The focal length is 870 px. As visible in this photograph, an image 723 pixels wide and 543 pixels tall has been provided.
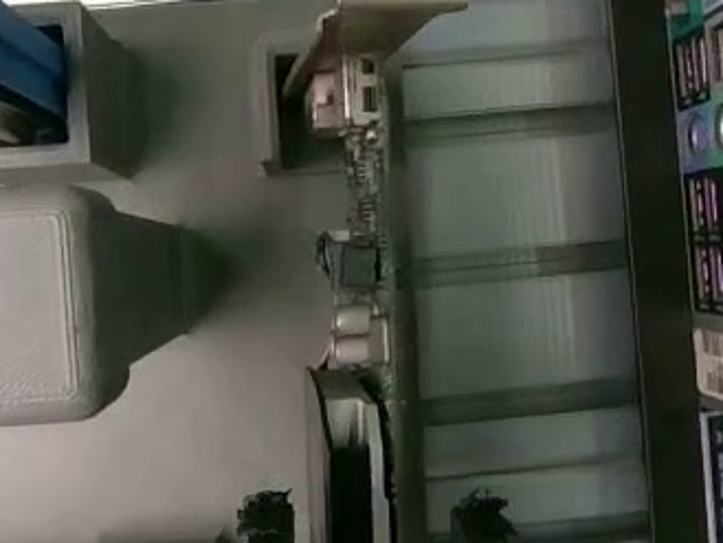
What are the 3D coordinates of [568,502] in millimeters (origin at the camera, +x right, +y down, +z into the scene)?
(59, 67, 252)

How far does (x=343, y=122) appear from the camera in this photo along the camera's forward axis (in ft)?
0.56

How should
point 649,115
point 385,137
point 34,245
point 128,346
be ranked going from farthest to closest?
point 649,115 → point 385,137 → point 128,346 → point 34,245

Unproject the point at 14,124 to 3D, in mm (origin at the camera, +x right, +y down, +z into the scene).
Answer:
(-76, -32, 187)

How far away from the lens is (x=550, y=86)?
248 mm

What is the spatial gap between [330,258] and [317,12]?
0.288 feet

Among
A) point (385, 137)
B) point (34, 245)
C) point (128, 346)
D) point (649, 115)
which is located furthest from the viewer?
point (649, 115)

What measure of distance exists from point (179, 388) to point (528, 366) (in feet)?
0.33

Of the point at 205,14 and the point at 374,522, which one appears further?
the point at 205,14

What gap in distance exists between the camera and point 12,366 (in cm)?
10.0

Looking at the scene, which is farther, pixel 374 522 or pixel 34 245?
pixel 374 522

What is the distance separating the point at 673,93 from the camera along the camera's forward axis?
23.3 cm

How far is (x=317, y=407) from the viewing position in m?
0.18

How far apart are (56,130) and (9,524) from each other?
0.375 feet

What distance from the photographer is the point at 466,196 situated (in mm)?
249

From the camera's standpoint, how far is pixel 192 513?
24.2cm

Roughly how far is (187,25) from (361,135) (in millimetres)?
89

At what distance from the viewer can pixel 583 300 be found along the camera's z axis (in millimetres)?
250

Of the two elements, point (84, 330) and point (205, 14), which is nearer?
point (84, 330)

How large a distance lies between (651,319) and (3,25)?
17.5cm

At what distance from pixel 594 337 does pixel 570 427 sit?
2.7 centimetres

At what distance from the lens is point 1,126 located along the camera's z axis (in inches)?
7.26

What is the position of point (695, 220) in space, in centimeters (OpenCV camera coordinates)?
(8.7, -1.3, 22.8)
